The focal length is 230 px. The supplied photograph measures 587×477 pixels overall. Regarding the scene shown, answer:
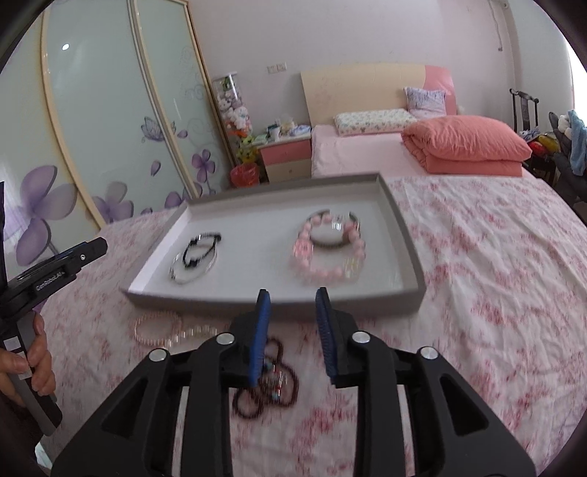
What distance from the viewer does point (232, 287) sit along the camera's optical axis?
0.233m

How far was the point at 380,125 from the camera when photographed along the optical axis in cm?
144.5

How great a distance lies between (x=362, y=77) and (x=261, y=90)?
3.092 feet

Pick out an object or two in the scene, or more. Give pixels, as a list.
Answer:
- dark bangle (330, 243)
- dark red bead bracelet (272, 389)
- pale pearl bracelet (158, 330)
- silver bangle (183, 276)
- pink bead bracelet (332, 273)
- black cord bracelet (202, 250)

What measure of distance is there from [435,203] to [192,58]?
2.292 m

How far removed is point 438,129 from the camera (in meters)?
0.832

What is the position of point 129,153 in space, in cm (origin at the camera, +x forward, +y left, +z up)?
(97.9, 93.5, 48.2)

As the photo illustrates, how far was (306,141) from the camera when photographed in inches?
69.00

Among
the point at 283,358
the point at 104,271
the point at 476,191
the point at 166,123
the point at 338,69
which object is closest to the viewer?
the point at 283,358

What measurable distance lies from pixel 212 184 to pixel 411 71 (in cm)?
212.4

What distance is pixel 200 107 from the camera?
165.2 cm

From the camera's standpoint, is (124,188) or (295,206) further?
(124,188)

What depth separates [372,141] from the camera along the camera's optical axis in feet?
4.505

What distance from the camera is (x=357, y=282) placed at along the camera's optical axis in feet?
0.665

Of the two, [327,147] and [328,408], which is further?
[327,147]

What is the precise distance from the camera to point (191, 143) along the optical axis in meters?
1.554

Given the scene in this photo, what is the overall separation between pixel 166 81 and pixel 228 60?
0.752 m

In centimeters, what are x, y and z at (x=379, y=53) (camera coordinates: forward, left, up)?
(143.1, -79.2, 168.6)
